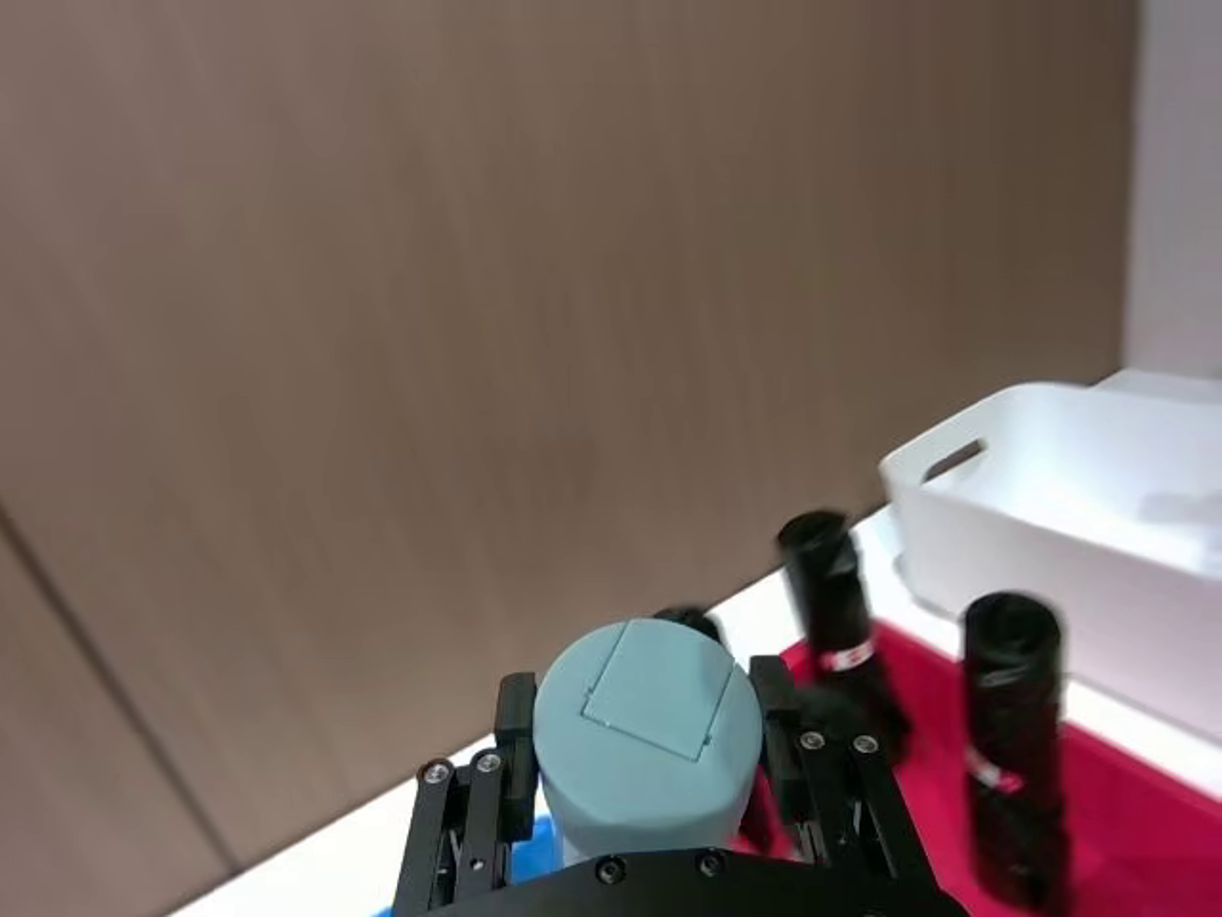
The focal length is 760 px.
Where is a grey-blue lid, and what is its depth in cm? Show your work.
Pixel: (646, 711)
Edges: (535, 744), (761, 725)
Apparent span = √((761 − 535)² + (744 − 725)²) = 227 px
Real span ≈ 4.9 cm
Distance = focal length × real span / apparent span = 760 × 4.9 / 227 = 16.4 cm
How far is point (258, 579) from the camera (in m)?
0.454
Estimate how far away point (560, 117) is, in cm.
47.7
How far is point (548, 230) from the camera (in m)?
0.492
